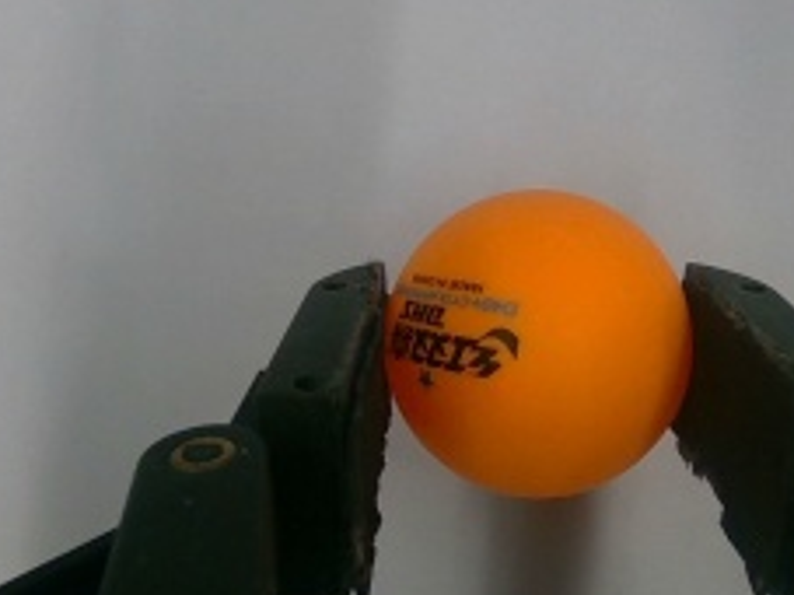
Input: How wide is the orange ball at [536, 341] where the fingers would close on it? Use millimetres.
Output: 34 millimetres
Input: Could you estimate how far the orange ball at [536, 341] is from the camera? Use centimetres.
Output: 7.4 centimetres
